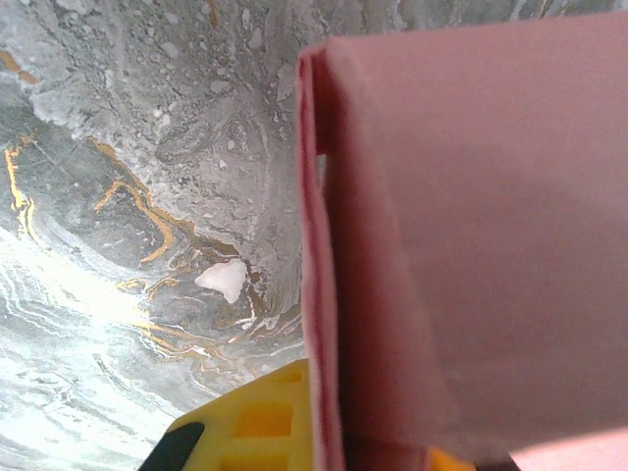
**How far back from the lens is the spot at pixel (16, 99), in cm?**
9.2 cm.

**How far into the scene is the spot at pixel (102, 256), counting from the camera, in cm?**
12.2 cm.

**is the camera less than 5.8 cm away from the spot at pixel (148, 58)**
No.

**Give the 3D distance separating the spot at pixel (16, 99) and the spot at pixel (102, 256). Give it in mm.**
50 mm.

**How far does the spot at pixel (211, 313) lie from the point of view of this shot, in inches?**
6.2 in.

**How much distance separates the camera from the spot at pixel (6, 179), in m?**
0.100 m.

